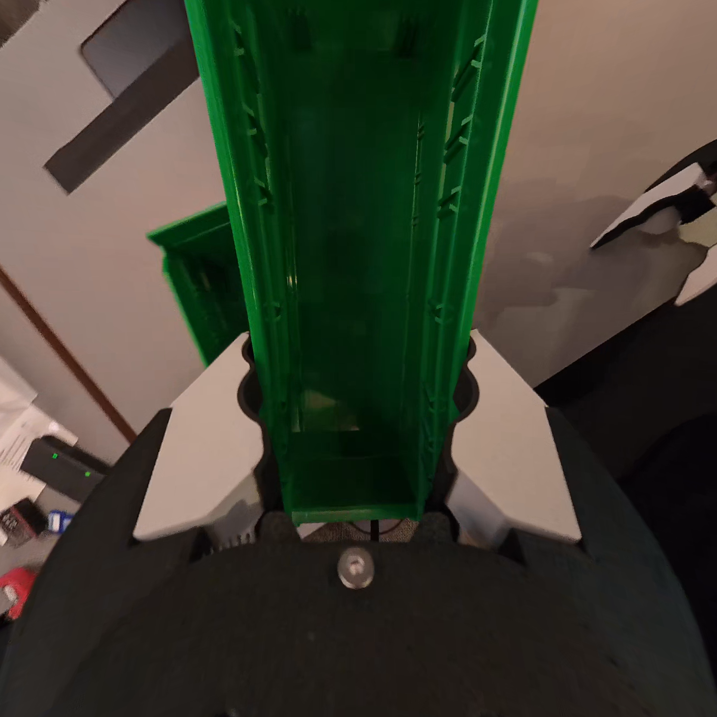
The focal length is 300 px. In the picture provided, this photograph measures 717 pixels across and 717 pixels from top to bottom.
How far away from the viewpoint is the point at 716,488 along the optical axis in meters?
0.33

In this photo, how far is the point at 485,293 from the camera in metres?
0.39

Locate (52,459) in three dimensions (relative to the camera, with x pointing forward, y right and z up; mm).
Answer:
(419, -427, -140)

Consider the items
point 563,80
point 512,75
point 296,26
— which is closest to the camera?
point 512,75

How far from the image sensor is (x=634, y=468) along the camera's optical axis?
40.0 centimetres

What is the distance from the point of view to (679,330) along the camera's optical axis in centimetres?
39.0

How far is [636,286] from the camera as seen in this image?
15.05 inches

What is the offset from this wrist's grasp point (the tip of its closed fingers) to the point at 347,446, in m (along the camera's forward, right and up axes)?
(0.064, -0.008, -0.078)

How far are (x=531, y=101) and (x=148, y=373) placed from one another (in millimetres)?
609

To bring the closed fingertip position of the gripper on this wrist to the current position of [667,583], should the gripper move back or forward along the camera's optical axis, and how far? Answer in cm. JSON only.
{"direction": "back", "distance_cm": 10.1}

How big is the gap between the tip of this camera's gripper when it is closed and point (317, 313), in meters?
0.05

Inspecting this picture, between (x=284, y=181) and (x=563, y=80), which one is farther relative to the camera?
(x=563, y=80)

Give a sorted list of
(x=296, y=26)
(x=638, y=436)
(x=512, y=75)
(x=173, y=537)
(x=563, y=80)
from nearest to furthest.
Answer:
(x=173, y=537) → (x=512, y=75) → (x=296, y=26) → (x=563, y=80) → (x=638, y=436)

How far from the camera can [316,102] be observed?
0.526 feet

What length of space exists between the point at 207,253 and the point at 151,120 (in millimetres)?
238

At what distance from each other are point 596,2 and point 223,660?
2.040ft

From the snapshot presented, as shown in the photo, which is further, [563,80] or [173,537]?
[563,80]

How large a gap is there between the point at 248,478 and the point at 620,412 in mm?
512

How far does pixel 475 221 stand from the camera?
4.30 inches

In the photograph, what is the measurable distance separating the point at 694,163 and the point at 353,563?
470 mm

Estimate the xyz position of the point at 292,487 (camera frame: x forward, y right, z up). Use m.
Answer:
(0.185, -0.040, -0.079)

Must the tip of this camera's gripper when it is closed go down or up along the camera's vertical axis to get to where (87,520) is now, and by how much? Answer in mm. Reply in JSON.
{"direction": "down", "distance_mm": 48}

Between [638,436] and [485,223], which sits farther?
[638,436]

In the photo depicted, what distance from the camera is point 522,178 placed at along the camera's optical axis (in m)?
0.38

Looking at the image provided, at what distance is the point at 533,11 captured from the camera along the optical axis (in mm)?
88

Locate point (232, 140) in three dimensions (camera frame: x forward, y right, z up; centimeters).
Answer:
(9.9, -4.1, 7.2)

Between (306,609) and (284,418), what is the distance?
0.12 metres
